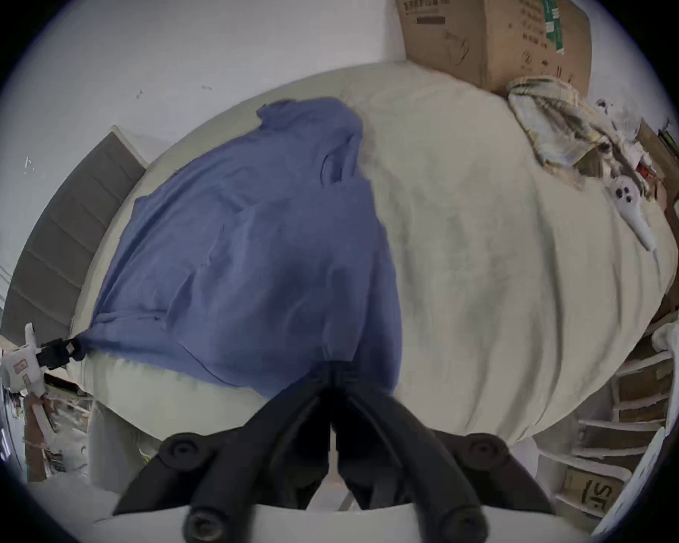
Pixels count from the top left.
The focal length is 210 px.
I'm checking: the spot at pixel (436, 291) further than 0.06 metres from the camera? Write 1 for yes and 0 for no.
1
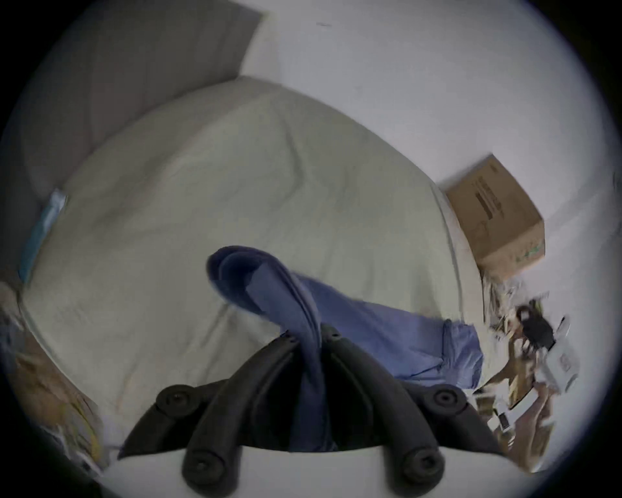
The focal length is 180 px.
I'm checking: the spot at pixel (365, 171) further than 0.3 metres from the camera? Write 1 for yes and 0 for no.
1
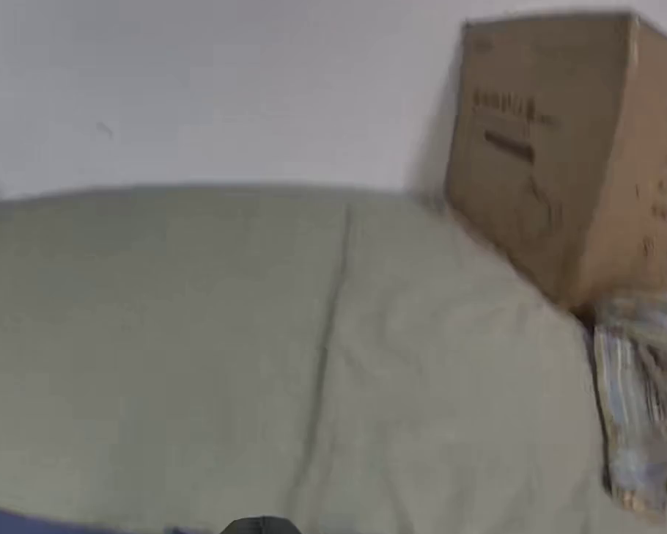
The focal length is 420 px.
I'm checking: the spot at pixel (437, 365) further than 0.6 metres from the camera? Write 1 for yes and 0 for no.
0
